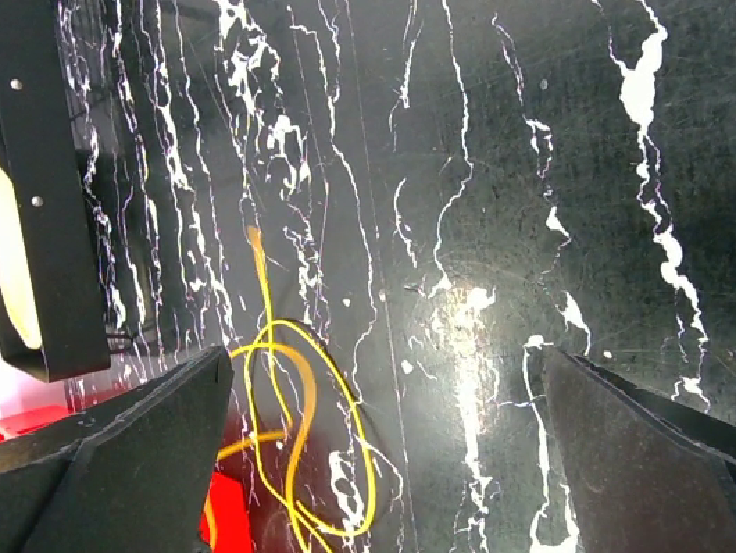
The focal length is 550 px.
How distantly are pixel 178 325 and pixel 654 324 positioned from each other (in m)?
0.354

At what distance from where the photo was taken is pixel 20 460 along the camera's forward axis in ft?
0.250

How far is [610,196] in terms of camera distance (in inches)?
7.08

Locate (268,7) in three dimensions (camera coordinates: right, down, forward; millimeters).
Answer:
(-53, -145, 297)

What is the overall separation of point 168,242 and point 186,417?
329mm

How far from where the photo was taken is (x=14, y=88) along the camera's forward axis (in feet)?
1.471

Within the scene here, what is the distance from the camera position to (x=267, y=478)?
36.8 cm

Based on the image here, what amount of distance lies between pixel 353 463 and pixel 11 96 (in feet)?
1.304

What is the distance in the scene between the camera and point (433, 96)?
0.744ft

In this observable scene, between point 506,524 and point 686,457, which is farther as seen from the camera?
point 506,524

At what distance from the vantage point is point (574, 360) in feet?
0.417

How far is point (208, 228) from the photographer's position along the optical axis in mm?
375

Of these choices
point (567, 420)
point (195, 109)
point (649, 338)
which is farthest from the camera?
point (195, 109)

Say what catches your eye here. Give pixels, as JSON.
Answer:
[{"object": "yellow cable", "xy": [367, 464]}]

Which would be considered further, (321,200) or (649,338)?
(321,200)

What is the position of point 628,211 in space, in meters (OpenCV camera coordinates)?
(0.086, -0.021, 0.176)

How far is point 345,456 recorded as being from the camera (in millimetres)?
304

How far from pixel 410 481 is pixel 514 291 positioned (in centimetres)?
11.8
